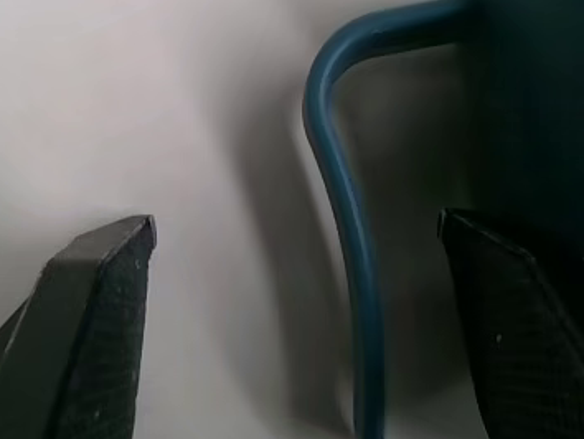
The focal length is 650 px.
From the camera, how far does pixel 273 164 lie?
11.2 centimetres

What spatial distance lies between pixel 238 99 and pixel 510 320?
0.195 ft

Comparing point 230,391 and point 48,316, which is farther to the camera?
point 230,391

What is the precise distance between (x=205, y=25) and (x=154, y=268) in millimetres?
44

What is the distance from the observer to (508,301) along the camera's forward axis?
78mm

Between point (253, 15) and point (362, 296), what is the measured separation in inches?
2.21

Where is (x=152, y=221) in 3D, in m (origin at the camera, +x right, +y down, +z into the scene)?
(-0.022, 0.000, 0.103)

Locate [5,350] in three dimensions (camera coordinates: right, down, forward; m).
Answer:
(-0.029, 0.013, 0.065)

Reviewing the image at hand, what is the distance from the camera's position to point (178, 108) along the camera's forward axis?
0.359ft

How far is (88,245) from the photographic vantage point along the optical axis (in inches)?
3.17

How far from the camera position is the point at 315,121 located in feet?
0.30

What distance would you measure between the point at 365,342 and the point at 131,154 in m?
0.05

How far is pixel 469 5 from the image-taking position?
0.09 m

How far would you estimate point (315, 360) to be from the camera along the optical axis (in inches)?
4.30

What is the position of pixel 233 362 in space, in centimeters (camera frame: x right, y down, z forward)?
(-1.0, 2.3, 10.6)

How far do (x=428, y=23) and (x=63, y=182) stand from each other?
61 mm

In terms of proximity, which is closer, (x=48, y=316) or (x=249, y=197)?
(x=48, y=316)

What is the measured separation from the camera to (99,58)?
10.7cm

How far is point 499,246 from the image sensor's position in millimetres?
81

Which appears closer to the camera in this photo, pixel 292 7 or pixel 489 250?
pixel 489 250
